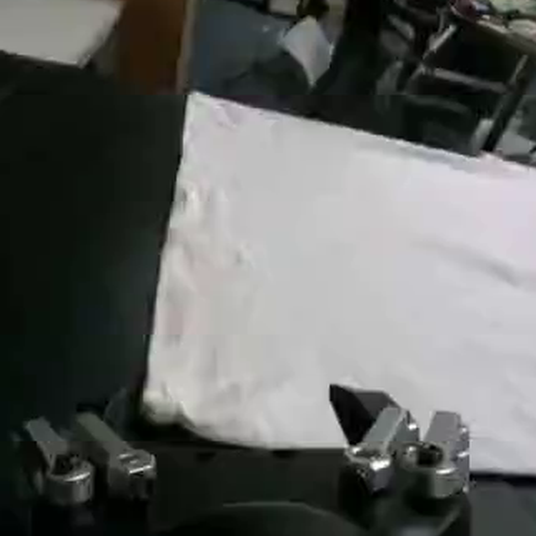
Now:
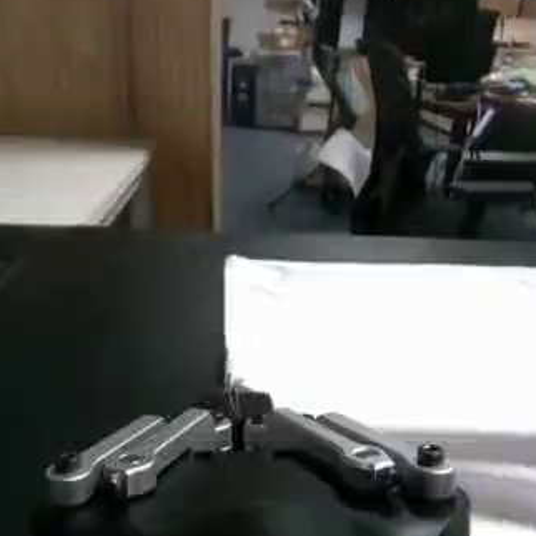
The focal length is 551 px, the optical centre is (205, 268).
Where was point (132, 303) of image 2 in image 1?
[114, 135]
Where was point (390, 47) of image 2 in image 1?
out of view
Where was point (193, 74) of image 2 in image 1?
out of view
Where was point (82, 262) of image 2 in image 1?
[69, 94]
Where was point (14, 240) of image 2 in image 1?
[4, 64]
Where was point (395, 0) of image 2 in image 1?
out of view
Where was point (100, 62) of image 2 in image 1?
out of view
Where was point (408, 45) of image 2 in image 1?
out of view
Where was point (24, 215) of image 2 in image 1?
[8, 43]
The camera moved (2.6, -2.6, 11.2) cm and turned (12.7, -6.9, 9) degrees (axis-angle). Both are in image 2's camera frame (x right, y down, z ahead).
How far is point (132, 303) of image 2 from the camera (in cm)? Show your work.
Match in image 1: (114, 135)
Lens distortion: small
Corrected for the turn = (114, 135) rotated by (-12.7, 6.9, -9) degrees = (173, 270)
Disparity in x = 173 - 132 = 41 px
Pixels from centre = 173 - 205 = -32 px
Depth = (focal length * move right - pixels from centre * move ahead) / disparity = (551 * 2.6 - (-32) * 11.2) / 41 = (1432.6 - (-358.4)) / 41 = 1791 / 41 = 43.7 cm
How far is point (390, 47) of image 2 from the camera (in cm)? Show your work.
Match in image 1: out of view, so can't triangulate
Estimated depth ~ 158.9 cm
